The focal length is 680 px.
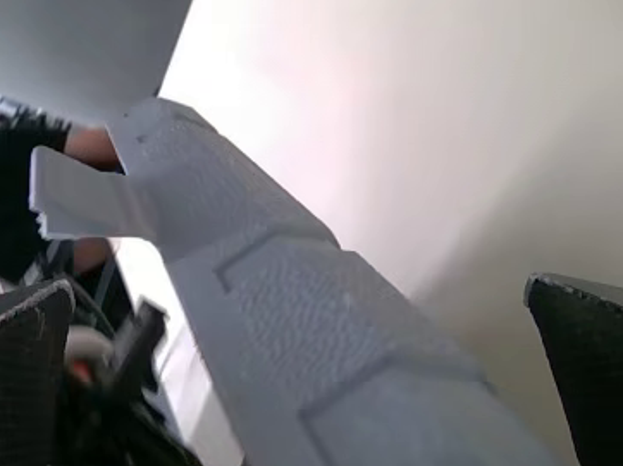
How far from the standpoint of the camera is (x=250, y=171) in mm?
152

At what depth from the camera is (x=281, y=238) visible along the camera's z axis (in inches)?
5.17

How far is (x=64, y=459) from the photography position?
0.279 m

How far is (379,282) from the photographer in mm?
111

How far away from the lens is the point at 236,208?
138 mm

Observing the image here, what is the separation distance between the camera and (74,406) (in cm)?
27.8

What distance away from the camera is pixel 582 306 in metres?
0.091
